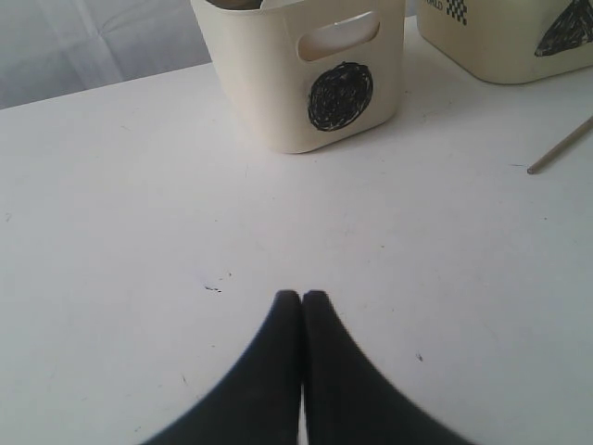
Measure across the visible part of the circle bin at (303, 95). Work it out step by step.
Actual size ≈ 19.2 cm
Edges: (219, 76), (401, 76)
Size in pixels = 401 - 219 = 182 px
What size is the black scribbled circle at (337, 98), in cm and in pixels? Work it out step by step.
Actual size ≈ 6.7 cm
Edges: (309, 114), (372, 79)
Size in pixels = √((372 - 309)² + (114 - 79)²) = 72 px
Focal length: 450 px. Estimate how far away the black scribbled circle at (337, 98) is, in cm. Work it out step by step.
Distance from the camera = focal length · actual size / size in pixels = 450 · 6.7 / 72 = 41.9 cm
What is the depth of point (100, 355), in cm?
30.0
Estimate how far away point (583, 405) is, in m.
0.226
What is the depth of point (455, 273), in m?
0.304
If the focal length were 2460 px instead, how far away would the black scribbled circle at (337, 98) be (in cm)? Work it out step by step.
Distance from the camera = focal length · actual size / size in pixels = 2460 · 6.7 / 72 = 228.9 cm
